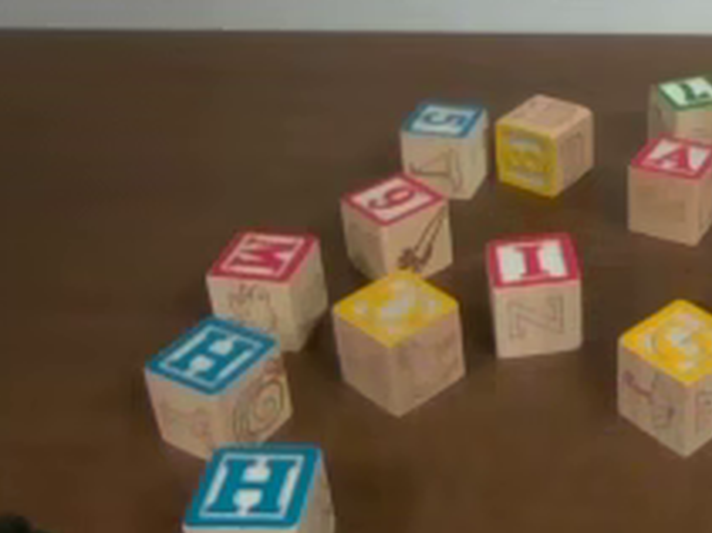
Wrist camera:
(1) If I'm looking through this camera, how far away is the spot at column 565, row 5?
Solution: about 61.9 centimeters
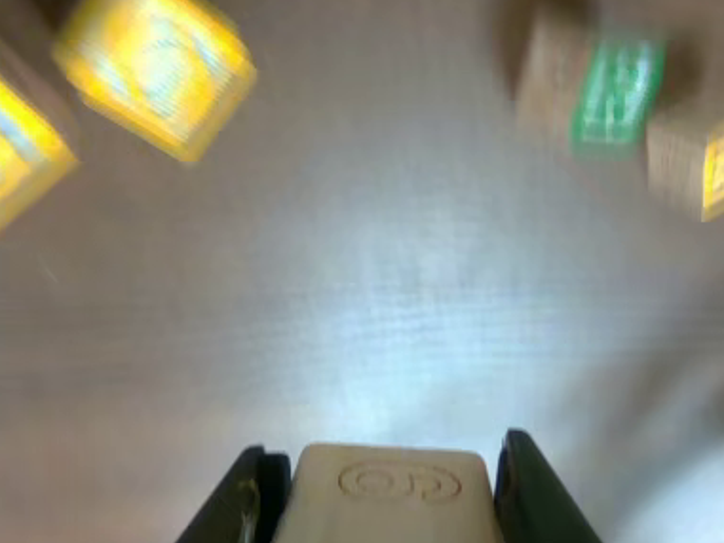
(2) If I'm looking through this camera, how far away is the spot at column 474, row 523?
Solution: about 8.0 centimeters
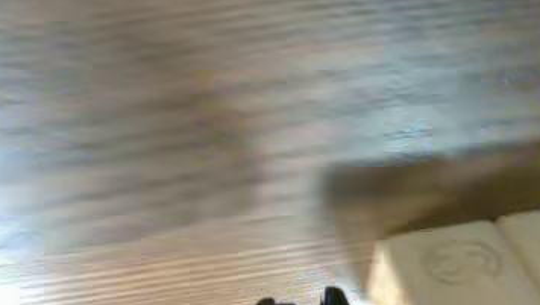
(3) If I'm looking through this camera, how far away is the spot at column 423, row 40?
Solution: about 8.3 centimeters
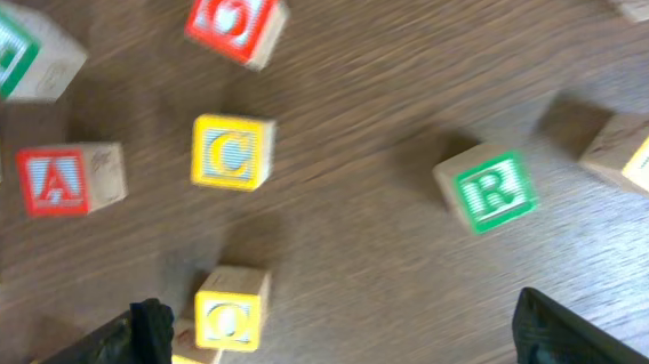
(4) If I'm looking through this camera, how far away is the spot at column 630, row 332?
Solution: about 20.5 centimeters
